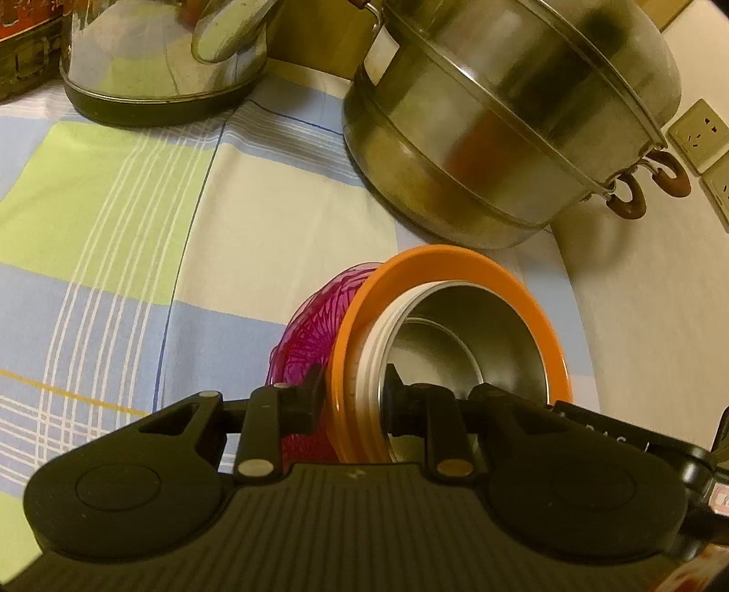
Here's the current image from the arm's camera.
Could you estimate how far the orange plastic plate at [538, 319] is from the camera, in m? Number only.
0.174
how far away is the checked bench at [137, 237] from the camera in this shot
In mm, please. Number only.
199
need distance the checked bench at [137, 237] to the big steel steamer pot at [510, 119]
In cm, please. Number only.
26.5
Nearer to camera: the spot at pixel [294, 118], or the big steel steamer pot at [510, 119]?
big steel steamer pot at [510, 119]
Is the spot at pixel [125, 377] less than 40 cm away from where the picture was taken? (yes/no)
yes
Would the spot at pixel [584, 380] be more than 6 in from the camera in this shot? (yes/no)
yes
